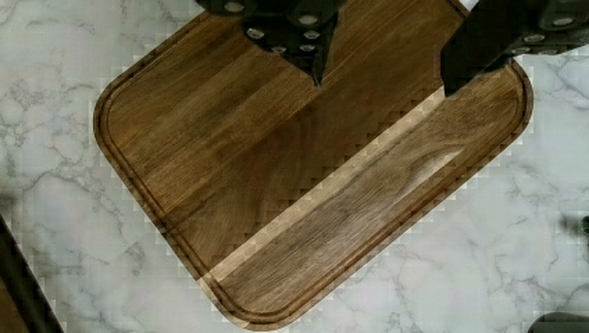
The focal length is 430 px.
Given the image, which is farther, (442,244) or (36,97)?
(36,97)

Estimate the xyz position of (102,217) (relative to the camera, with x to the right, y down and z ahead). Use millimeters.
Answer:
(-208, 58, 450)

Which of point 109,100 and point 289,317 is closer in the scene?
point 289,317

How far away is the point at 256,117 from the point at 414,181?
6.83 inches

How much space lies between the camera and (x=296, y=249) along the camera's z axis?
16.60 inches

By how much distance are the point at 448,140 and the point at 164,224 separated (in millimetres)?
298

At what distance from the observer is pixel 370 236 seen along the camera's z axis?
0.423 m

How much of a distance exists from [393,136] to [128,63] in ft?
0.985

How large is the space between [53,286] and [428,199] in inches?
15.46

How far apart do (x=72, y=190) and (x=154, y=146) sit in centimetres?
10.2

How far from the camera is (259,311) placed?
0.414 m

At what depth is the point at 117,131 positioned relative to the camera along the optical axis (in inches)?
17.68

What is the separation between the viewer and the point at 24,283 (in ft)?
1.190

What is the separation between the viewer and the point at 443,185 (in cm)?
43.0

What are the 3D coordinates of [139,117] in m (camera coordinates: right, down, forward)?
(-0.169, -0.047, 0.450)

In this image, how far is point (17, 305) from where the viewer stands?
0.359m

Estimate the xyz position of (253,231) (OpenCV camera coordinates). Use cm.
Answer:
(-4.7, 6.9, 42.6)

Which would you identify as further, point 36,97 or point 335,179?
point 36,97

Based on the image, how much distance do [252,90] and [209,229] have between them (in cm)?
14.9

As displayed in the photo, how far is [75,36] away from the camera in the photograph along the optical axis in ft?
1.592

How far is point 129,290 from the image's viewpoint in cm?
43.7
